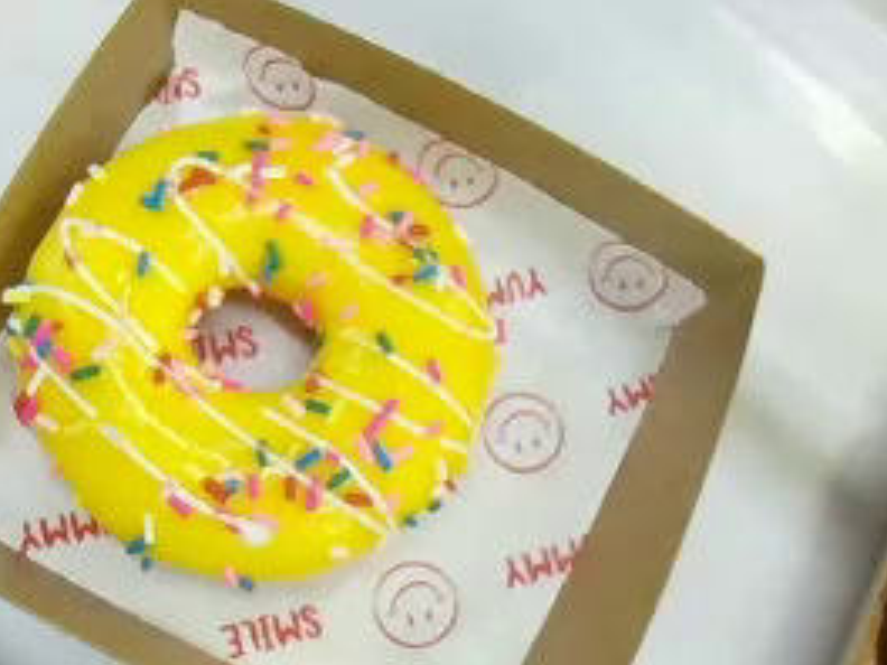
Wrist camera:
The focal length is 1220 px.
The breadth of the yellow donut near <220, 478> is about 87 millimetres.
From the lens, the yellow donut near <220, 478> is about 214 millimetres away.
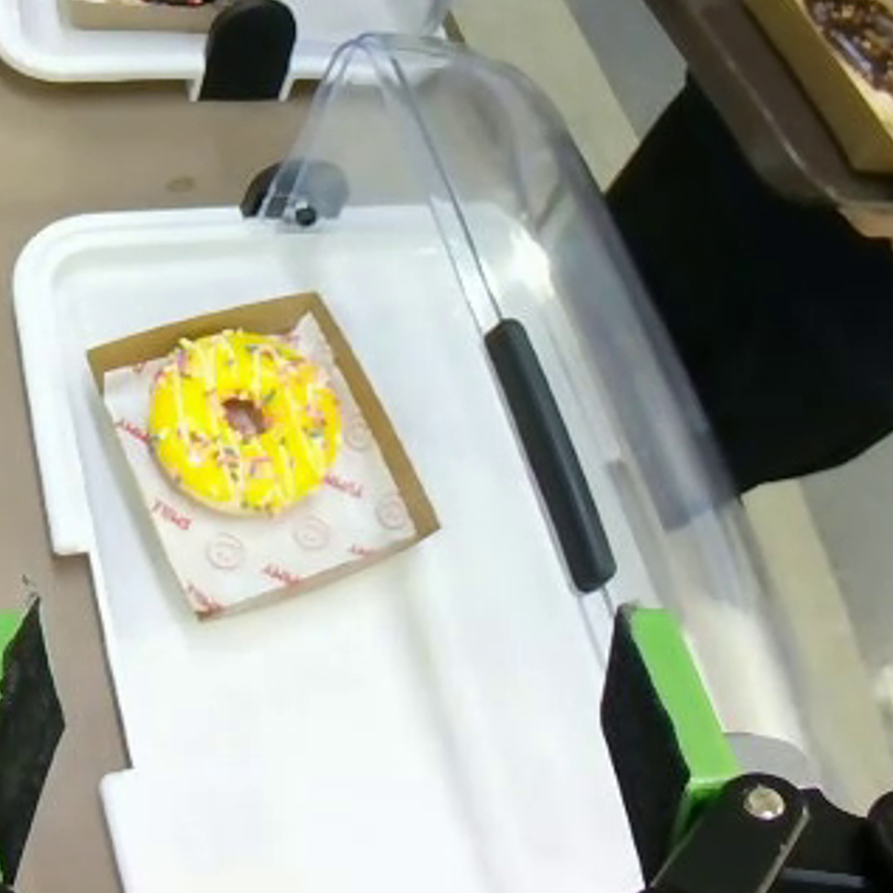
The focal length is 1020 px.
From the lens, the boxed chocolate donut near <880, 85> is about 396 millimetres away.
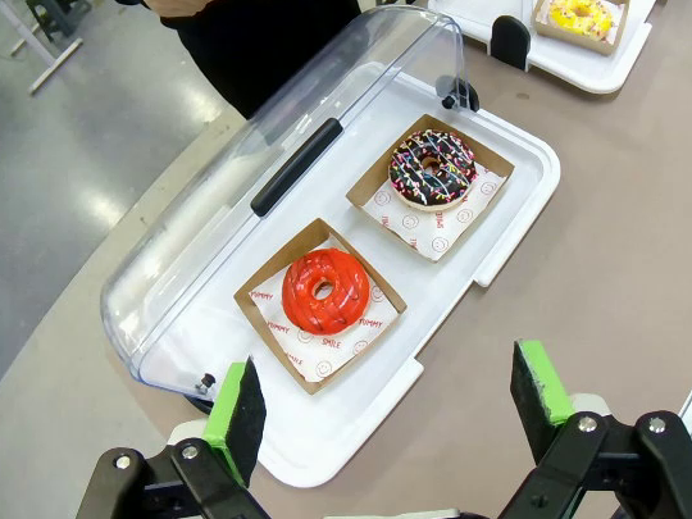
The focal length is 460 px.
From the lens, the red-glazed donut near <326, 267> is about 466 millimetres away.
